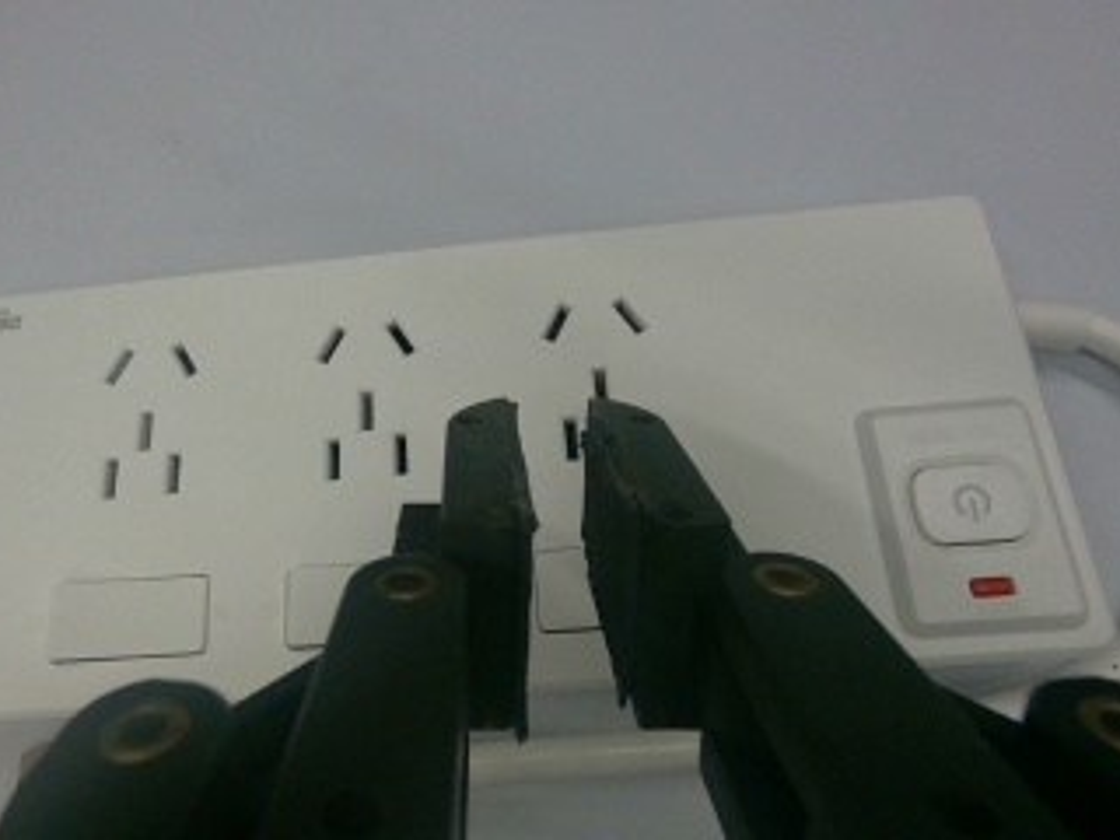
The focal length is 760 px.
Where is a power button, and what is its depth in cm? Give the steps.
Location: (971, 498)
Opposite edges: (915, 504), (1027, 504)
Size in pixels = 1027 - 915 = 112 px
Real size: about 1.8 cm
Distance from the camera = focal length * real size / size in pixels = 760 * 1.8 / 112 = 12.2 cm
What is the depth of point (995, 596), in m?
0.120
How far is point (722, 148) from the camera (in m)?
0.183
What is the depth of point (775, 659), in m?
0.061
